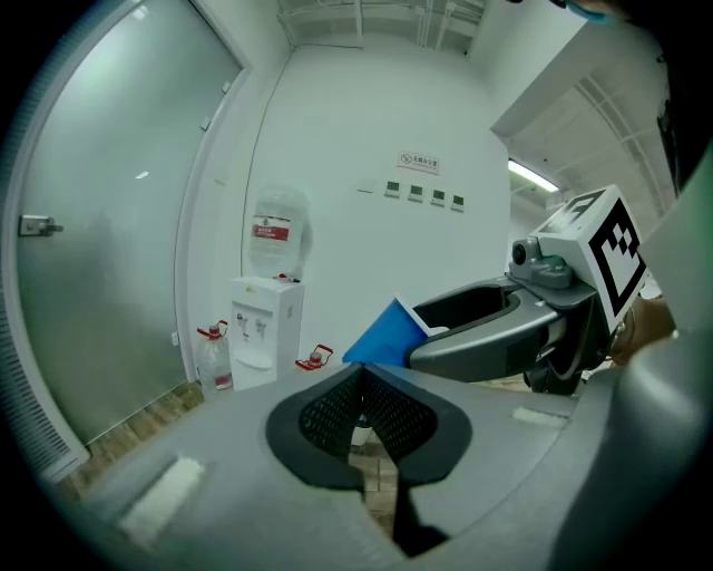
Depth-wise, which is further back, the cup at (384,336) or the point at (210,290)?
point at (210,290)
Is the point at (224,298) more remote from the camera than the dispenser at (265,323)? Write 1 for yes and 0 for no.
1
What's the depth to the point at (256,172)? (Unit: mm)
874
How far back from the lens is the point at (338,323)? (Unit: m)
0.937
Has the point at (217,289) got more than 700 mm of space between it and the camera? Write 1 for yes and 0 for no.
1
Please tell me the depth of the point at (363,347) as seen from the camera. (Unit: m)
0.129
